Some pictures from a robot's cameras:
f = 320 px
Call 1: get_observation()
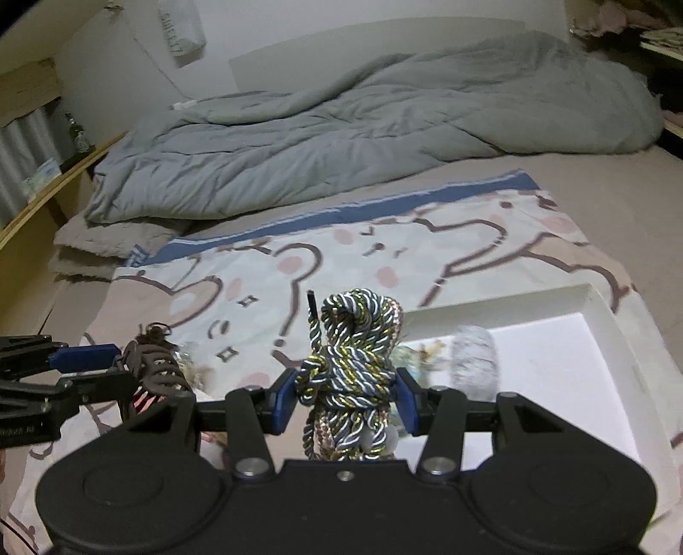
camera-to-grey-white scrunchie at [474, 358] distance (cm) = 29
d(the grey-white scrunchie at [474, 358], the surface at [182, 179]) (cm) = 76
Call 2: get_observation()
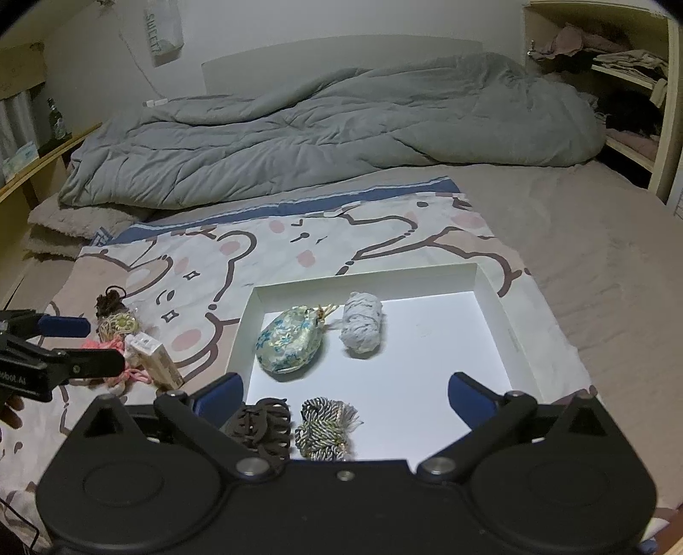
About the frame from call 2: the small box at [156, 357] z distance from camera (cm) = 33
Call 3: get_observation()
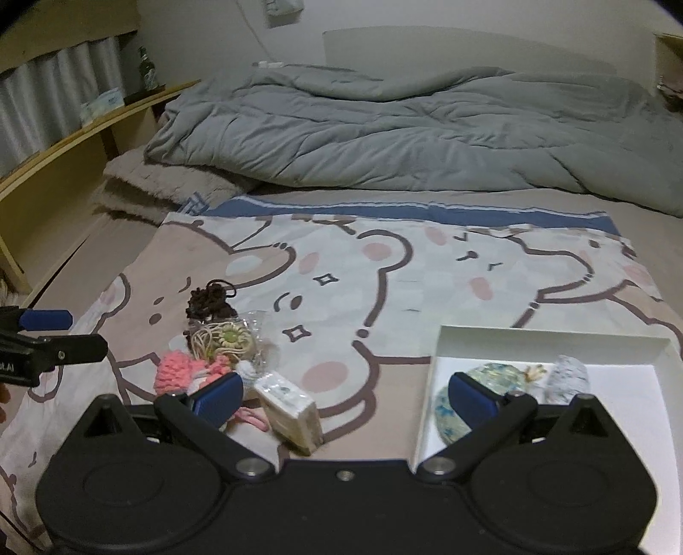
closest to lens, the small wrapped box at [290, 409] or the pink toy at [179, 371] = small wrapped box
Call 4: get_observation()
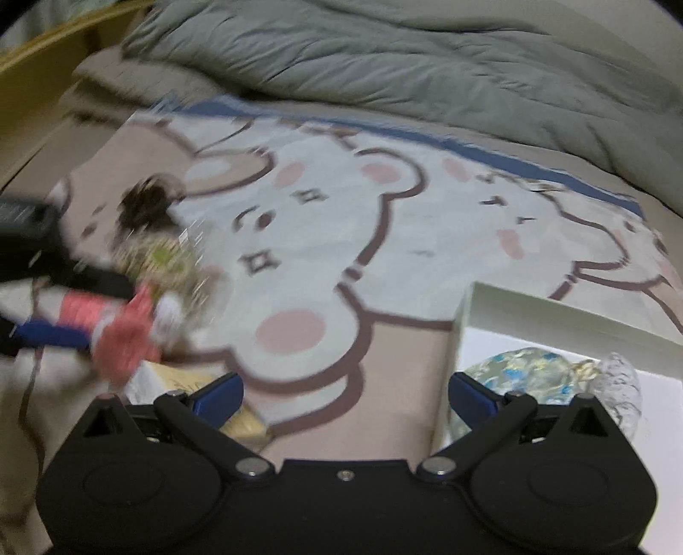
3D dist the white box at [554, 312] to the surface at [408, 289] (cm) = 12
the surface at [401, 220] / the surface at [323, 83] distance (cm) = 40
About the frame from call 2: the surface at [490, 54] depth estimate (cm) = 86
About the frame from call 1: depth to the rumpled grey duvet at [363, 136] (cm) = 70
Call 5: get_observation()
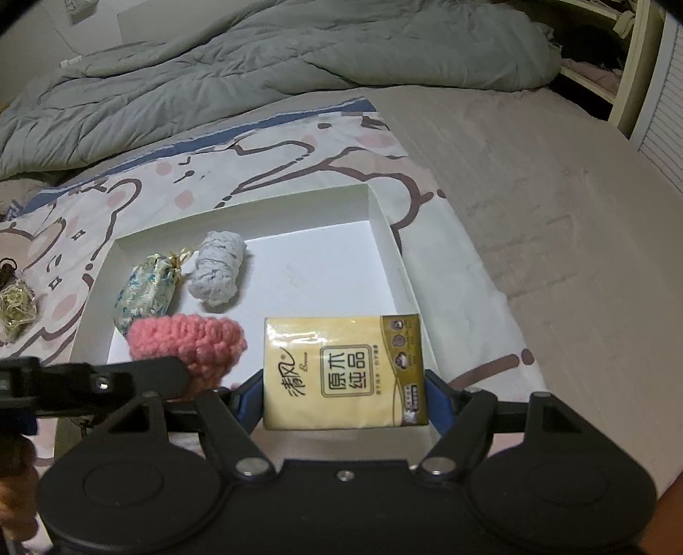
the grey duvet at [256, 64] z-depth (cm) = 58
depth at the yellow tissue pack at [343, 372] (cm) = 12
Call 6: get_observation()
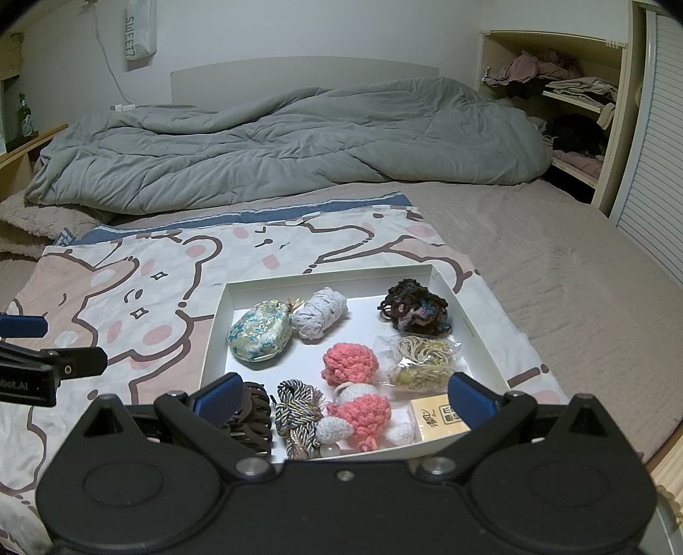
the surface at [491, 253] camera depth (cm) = 63
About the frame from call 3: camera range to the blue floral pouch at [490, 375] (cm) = 28
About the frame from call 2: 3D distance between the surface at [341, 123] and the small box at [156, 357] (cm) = 76
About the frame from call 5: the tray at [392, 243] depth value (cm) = 27
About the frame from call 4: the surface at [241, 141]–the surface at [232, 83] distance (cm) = 29
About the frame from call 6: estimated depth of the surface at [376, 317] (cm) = 45
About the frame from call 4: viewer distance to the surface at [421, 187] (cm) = 35
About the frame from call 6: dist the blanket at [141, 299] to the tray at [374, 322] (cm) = 40
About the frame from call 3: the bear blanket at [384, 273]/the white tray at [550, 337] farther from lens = bear blanket
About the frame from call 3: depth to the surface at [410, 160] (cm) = 66
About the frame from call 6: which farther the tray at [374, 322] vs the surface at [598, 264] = surface at [598, 264]
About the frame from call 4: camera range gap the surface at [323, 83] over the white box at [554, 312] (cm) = 30
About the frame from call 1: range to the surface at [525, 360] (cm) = 31
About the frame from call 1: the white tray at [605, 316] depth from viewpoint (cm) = 27
